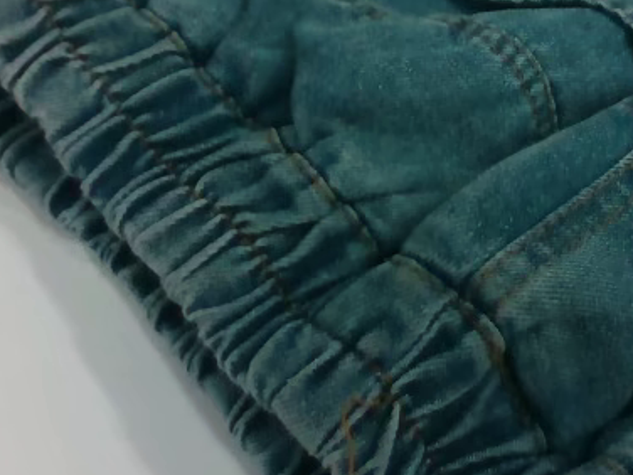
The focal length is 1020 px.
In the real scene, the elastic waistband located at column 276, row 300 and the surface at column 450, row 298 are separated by 4 cm, point to point.
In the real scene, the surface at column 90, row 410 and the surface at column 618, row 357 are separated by 11 cm, point to point.
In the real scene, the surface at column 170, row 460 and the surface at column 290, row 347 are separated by 3 cm, point to point.
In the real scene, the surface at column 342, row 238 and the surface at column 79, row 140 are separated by 6 cm, point to point.
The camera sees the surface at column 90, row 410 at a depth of 21 cm.
